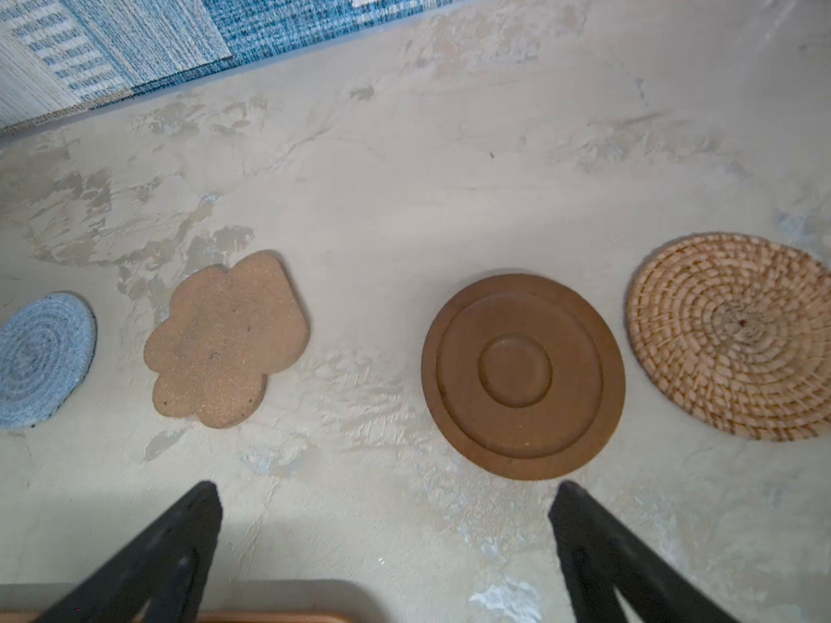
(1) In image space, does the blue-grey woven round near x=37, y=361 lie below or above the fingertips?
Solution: In the frame, the blue-grey woven round near x=37, y=361 is above the fingertips.
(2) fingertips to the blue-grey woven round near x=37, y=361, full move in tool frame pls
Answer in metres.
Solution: The gripper should go 0.278 metres left, 0.076 metres down and 0.174 metres forward.
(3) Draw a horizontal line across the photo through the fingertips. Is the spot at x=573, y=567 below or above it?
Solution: The spot at x=573, y=567 appears below the fingertips in the photo.
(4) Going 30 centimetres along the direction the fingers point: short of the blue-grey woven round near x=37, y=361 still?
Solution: Nope
